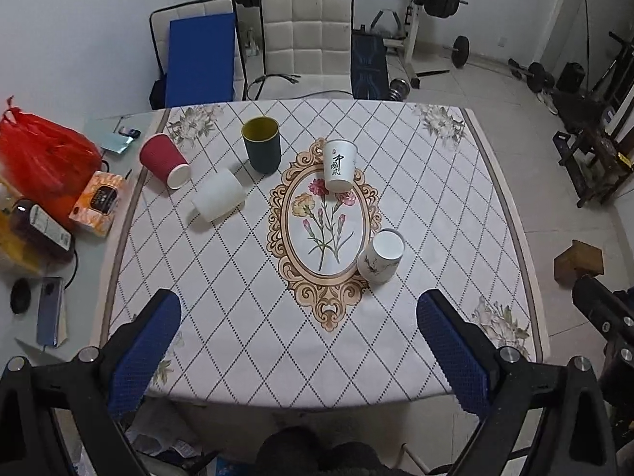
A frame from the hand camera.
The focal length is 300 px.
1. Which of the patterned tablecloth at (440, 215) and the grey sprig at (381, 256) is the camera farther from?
I'd go with the patterned tablecloth.
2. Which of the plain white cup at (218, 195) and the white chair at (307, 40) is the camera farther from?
I'd go with the white chair.
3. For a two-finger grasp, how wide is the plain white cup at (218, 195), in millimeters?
Around 91 mm, I'd say.
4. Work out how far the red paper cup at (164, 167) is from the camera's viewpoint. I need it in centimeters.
Estimated at 52.6 cm.
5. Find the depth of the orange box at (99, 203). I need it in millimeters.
496 mm, roughly.
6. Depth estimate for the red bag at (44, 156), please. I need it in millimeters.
I'd estimate 446 mm.
